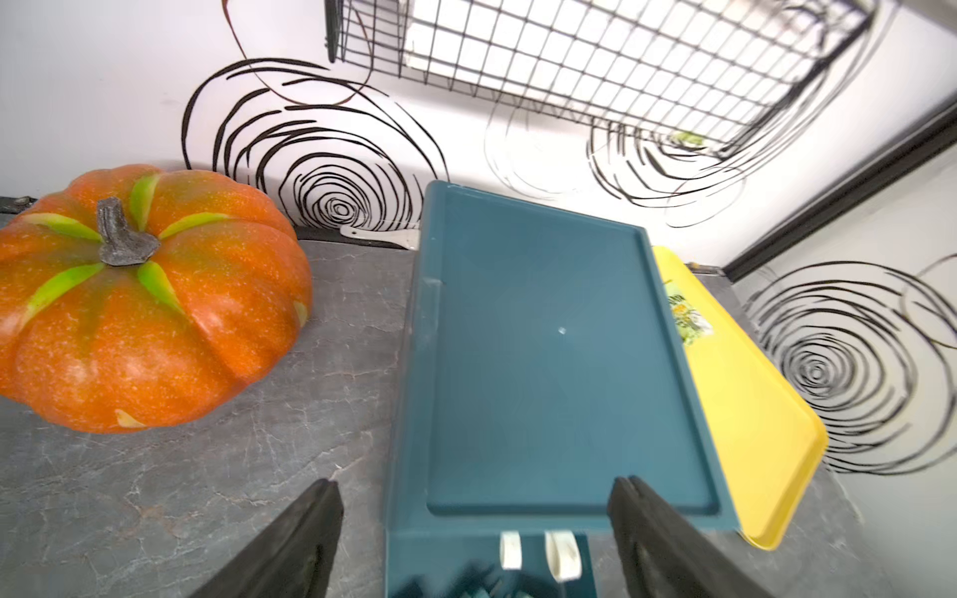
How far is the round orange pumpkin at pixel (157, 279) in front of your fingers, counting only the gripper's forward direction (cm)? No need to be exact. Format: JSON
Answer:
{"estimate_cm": 16}
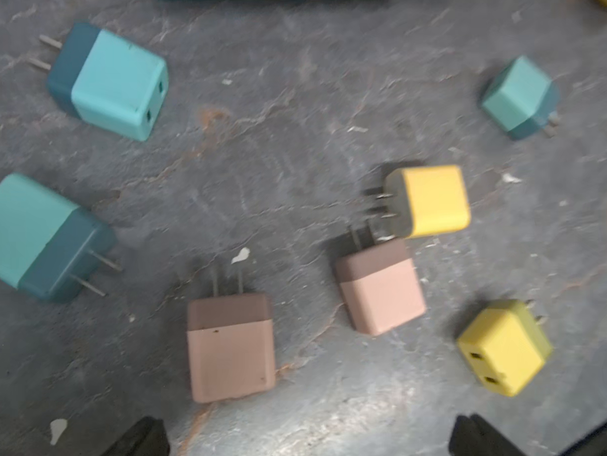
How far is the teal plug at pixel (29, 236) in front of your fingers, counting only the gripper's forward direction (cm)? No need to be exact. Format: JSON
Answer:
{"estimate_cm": 7}
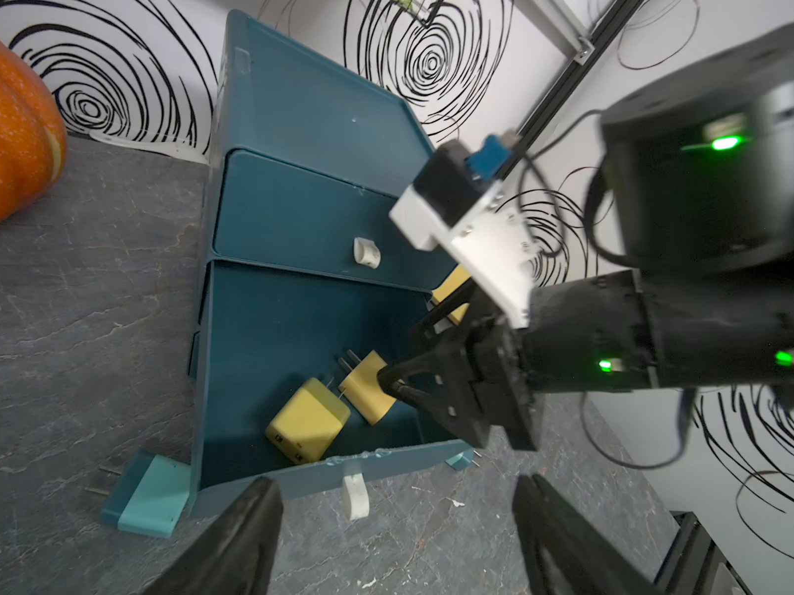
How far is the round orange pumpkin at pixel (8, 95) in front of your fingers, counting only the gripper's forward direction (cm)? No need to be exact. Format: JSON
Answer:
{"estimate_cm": 22}
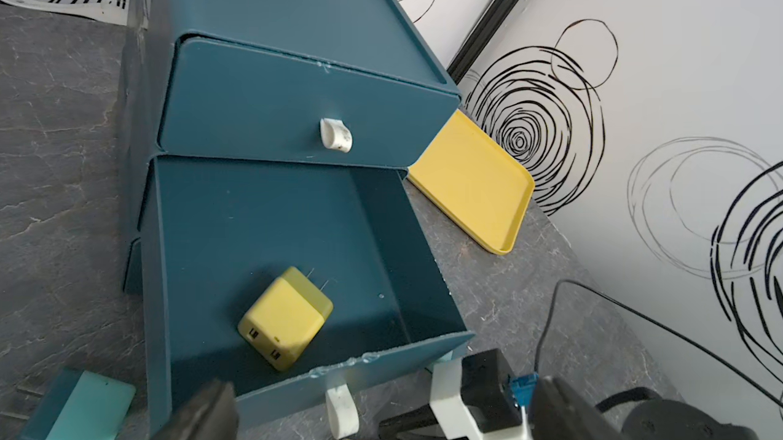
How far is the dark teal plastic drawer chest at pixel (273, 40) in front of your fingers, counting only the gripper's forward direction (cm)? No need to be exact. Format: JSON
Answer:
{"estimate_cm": 16}
